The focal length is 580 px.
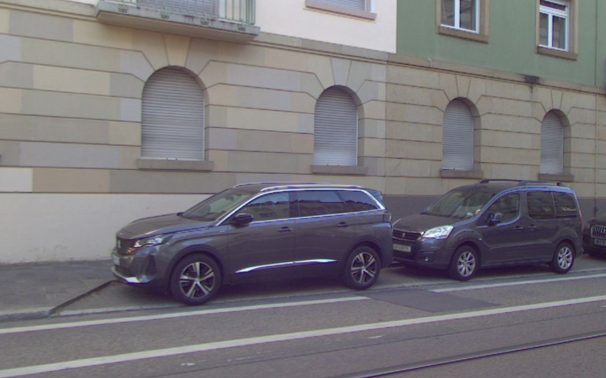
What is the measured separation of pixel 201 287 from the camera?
27.2ft

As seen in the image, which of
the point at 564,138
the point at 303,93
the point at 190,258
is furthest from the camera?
the point at 564,138

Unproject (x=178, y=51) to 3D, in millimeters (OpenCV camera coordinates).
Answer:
(-2524, -2684, 11959)

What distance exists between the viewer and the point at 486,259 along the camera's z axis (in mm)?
11056

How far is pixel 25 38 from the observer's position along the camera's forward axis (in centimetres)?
1063

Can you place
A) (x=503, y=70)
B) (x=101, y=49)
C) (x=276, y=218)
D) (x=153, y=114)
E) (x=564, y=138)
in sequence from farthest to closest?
(x=564, y=138)
(x=503, y=70)
(x=153, y=114)
(x=101, y=49)
(x=276, y=218)

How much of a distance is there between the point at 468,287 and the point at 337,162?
5.23m

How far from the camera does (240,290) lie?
8.82 meters

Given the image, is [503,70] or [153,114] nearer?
[153,114]

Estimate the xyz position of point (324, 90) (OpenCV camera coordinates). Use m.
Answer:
(0.54, -2.27, 14.05)

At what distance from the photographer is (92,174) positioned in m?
11.2

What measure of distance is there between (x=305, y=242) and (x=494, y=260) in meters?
4.36

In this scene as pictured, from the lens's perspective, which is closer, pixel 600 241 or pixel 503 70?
pixel 600 241

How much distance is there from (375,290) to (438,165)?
275 inches

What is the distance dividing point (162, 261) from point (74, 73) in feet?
16.0

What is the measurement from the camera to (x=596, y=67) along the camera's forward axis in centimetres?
1868

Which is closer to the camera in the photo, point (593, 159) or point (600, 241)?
point (600, 241)

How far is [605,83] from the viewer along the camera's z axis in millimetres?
18754

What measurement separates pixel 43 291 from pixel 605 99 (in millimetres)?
17751

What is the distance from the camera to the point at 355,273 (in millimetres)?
10105

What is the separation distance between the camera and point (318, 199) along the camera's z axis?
966 centimetres

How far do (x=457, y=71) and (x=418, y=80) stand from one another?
1.42 metres

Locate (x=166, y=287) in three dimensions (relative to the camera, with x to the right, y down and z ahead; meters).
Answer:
(-1.99, 1.40, 8.61)
